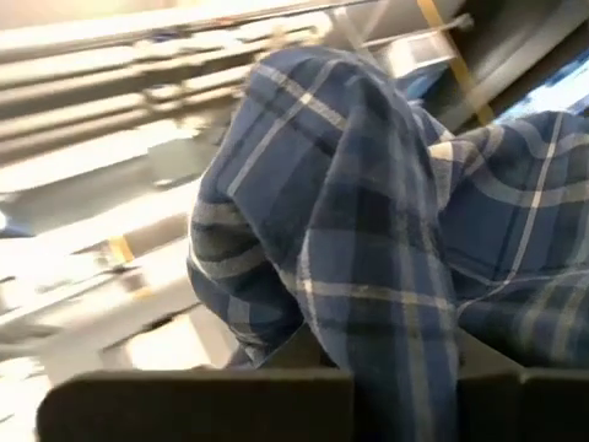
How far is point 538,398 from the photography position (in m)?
0.032

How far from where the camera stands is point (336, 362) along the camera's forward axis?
0.192 ft

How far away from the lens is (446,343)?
0.200 feet

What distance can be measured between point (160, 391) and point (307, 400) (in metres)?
0.013

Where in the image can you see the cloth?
[428,270]

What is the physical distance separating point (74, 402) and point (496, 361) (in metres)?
0.054

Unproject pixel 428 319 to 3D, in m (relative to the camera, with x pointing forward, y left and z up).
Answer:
(0.061, -0.021, -0.016)

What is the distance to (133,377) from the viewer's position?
37mm

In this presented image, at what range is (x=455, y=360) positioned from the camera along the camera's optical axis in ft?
0.191

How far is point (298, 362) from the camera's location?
61 mm

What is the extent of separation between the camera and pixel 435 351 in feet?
0.195

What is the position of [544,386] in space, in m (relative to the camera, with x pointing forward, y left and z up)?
(0.032, -0.022, -0.014)

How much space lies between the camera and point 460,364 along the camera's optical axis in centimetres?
5.7
